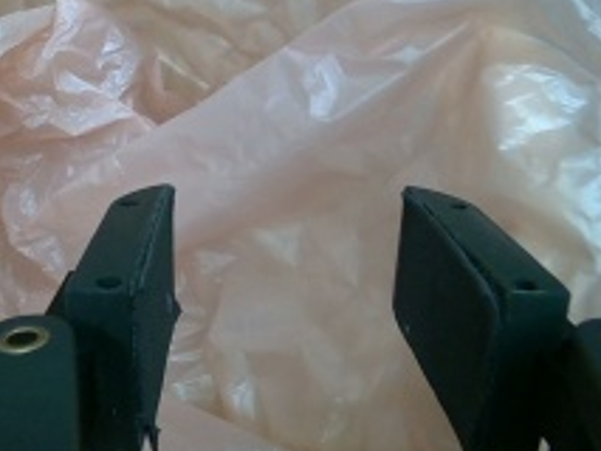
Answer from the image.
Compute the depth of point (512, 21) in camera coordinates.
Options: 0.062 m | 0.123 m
0.123 m
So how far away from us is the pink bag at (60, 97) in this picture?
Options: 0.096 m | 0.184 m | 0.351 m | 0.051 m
0.184 m
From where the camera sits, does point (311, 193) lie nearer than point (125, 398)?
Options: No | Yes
No
